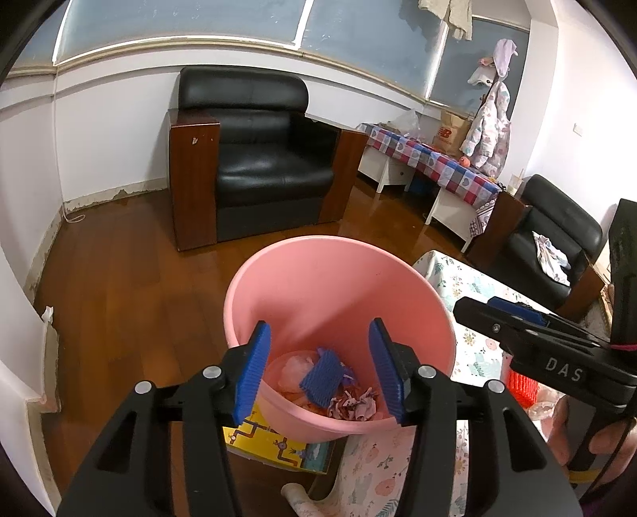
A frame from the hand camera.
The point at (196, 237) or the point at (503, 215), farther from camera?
the point at (503, 215)
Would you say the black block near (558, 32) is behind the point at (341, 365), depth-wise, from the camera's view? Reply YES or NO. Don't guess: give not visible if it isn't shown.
not visible
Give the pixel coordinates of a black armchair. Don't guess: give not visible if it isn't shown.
(259, 158)
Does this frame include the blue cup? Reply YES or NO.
NO
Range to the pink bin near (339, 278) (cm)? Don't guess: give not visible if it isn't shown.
approximately 32.0 cm
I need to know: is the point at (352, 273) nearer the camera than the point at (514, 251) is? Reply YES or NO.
YES
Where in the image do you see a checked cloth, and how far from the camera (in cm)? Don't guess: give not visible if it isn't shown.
(438, 158), 144.2 cm
